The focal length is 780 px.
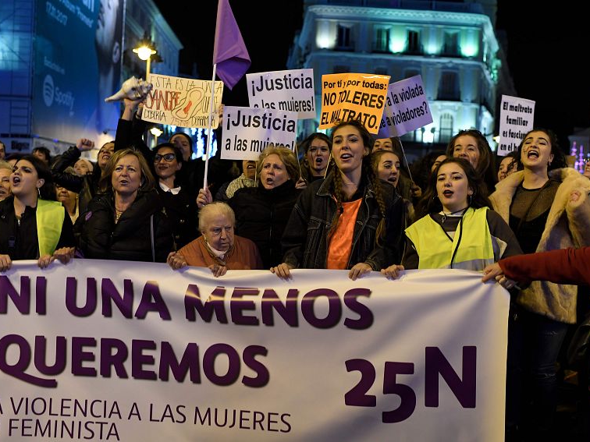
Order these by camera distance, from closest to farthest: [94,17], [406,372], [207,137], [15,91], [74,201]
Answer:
[406,372] → [207,137] → [74,201] → [15,91] → [94,17]

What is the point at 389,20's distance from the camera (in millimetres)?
55118

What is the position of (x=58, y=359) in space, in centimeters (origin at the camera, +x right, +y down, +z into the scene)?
(-143, 84, 472)

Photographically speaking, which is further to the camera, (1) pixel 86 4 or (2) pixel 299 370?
(1) pixel 86 4

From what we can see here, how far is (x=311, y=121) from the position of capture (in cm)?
5245

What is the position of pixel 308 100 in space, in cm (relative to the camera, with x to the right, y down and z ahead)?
(14, -126, 817)

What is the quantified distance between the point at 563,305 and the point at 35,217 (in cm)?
351

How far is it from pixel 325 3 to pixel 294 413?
2055 inches

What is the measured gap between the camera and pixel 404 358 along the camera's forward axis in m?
4.56

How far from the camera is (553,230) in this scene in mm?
5135

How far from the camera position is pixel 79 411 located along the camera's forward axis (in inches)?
182

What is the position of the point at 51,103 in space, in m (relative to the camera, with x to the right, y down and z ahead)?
(-8.21, -3.98, 26.23)

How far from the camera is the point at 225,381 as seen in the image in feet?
15.2

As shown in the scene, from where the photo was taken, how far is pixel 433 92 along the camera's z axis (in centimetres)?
5496

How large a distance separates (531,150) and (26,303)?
3550 mm

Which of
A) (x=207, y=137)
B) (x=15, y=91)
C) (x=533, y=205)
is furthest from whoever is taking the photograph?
(x=15, y=91)

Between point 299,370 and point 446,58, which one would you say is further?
point 446,58

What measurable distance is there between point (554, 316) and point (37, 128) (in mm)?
22556

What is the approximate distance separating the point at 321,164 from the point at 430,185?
1975 millimetres

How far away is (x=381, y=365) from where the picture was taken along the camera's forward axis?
457 centimetres

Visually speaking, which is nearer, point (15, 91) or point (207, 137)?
point (207, 137)

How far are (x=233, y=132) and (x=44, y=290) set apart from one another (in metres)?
3.01

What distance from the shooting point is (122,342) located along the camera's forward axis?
15.5 ft
